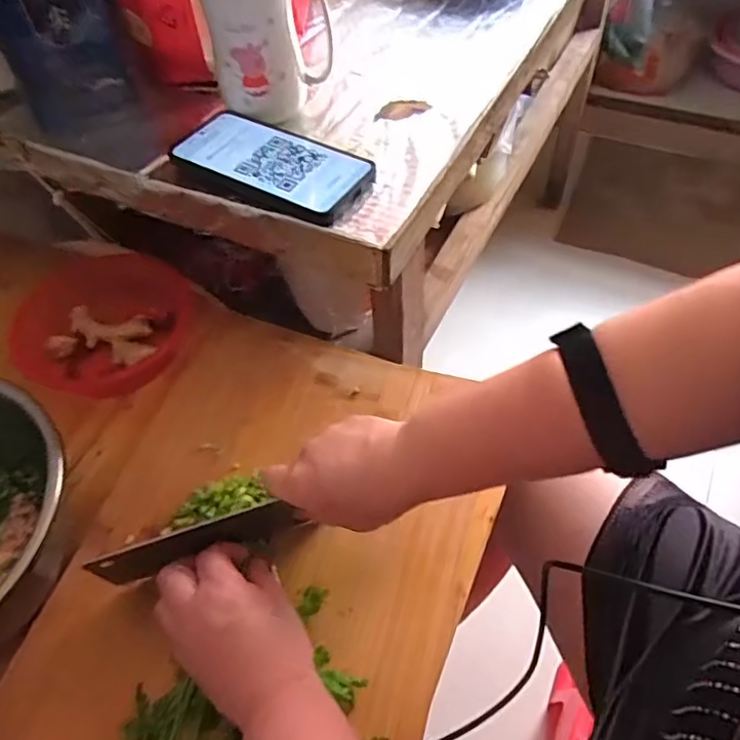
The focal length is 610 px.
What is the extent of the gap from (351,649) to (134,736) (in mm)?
151

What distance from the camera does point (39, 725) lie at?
420 mm

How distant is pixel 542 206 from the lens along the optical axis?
5.268ft

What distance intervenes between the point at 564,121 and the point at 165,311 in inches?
45.90

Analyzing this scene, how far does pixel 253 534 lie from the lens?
491 millimetres

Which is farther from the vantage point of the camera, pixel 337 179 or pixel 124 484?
pixel 124 484

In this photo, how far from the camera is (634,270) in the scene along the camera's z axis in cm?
153.3

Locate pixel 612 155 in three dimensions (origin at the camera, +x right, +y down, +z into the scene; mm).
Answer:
(740, -655, 1856)

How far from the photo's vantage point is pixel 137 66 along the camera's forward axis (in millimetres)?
562

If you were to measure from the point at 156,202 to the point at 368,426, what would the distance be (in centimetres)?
27.3

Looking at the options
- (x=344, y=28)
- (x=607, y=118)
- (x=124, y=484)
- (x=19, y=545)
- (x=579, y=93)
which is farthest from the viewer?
(x=607, y=118)

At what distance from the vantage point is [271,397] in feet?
1.859

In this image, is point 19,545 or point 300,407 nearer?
point 19,545

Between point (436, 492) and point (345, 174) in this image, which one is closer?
point (436, 492)

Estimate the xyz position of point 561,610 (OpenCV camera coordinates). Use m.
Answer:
(0.175, 0.220, 0.557)

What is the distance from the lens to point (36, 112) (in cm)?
54.1

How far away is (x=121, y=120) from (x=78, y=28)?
77 millimetres

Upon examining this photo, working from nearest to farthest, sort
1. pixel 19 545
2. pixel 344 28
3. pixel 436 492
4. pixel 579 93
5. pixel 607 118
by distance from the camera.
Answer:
pixel 436 492 → pixel 19 545 → pixel 344 28 → pixel 579 93 → pixel 607 118

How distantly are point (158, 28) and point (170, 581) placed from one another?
0.476 meters

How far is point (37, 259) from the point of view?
710 millimetres

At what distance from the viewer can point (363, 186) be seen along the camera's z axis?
1.552 feet

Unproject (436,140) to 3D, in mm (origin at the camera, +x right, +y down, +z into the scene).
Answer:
(57, -196, 520)

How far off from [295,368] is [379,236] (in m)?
0.184
